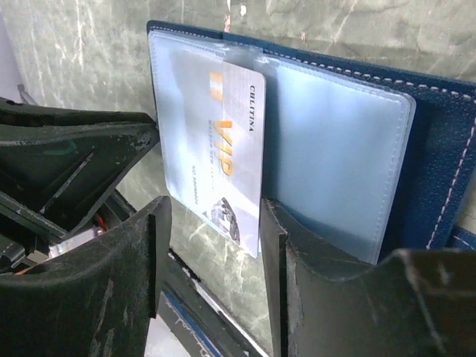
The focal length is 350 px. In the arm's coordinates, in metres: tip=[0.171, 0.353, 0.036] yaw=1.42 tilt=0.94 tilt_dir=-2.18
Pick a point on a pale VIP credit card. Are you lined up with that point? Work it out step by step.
Pale VIP credit card: at (209, 92)
Going straight down, the gripper lands at: (238, 195)
Error right in the picture ≈ -0.018 m
Error up in the picture ≈ 0.044 m
Picture right, in the arm's axes = (cos(yaw), sin(yaw)) = (cos(1.42), sin(1.42)) = (0.150, 0.989)
Picture up, in the arm's axes = (-sin(yaw), cos(yaw)) = (-0.989, 0.150)
Move = error right × picture right + error up × picture up = -0.018 × (0.150, 0.989) + 0.044 × (-0.989, 0.150) = (-0.046, -0.011) m
Target = tip + move = (0.171, 0.353) + (-0.046, -0.011) = (0.125, 0.342) m
Length of the move = √((-0.046)² + (-0.011)²) = 0.047 m
Lined up (within 0.02 m)? 0.047 ≥ 0.02, so no
